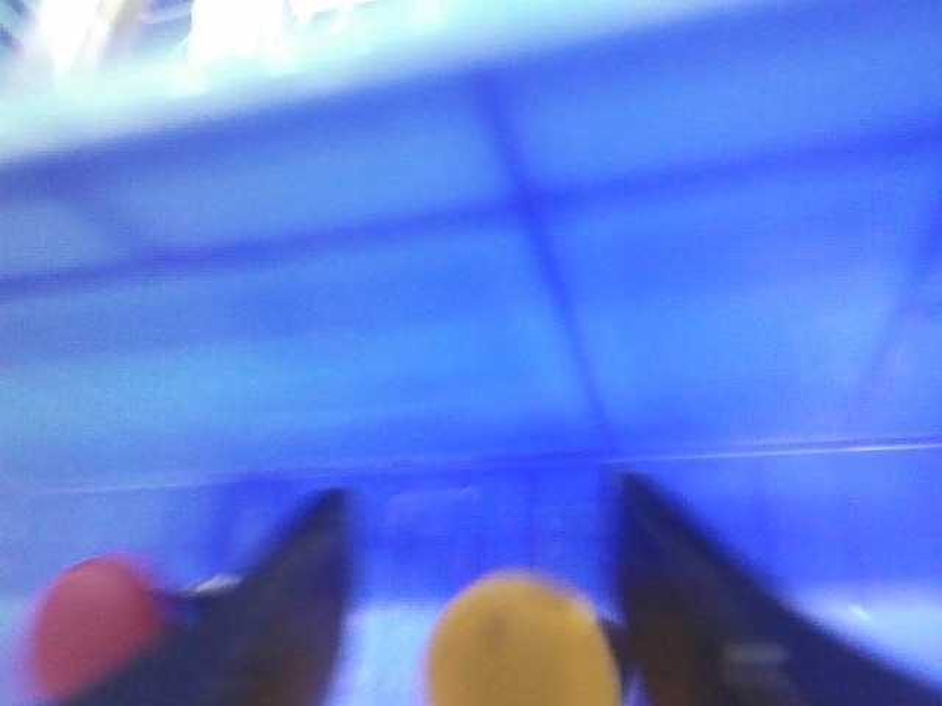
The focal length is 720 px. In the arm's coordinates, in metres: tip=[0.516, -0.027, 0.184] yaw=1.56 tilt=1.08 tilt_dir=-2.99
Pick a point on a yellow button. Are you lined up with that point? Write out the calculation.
Yellow button: pixel (521, 647)
Going straight down, the gripper lands at: (521, 589)
Gap right in the image ≈ -0.001 m
Gap up in the image ≈ -0.011 m
Image right, in the arm's axes = (cos(yaw), sin(yaw)) = (cos(1.56), sin(1.56)) = (0.011, 1.000)
Image up, in the arm's axes = (-sin(yaw), cos(yaw)) = (-1.000, 0.011)
Move = gap right × image right + gap up × image up = -0.001 × (0.011, 1.000) + (-0.011) × (-1.000, 0.011) = (0.011, -0.001) m
Target = tip + move = (0.516, -0.027) + (0.011, -0.001) = (0.527, -0.028) m
Length of the move = √(0.011² + (-0.001)²) = 0.011 m
Lined up (within 0.02 m)? 0.011 < 0.02, so yes
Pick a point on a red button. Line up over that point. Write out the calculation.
Red button: pixel (87, 627)
Going straight down, the gripper lands at: (521, 589)
Gap right in the image ≈ -0.094 m
Gap up in the image ≈ 0.003 m
Image right, in the arm's axes = (cos(yaw), sin(yaw)) = (cos(1.56), sin(1.56)) = (0.011, 1.000)
Image up, in the arm's axes = (-sin(yaw), cos(yaw)) = (-1.000, 0.011)
Move = gap right × image right + gap up × image up = -0.094 × (0.011, 1.000) + 0.003 × (-1.000, 0.011) = (-0.004, -0.094) m
Target = tip + move = (0.516, -0.027) + (-0.004, -0.094) = (0.512, -0.121) m
Length of the move = √((-0.004)² + (-0.094)²) = 0.094 m
Lined up before the move (within 0.02 m)? 0.094 ≥ 0.02, so no
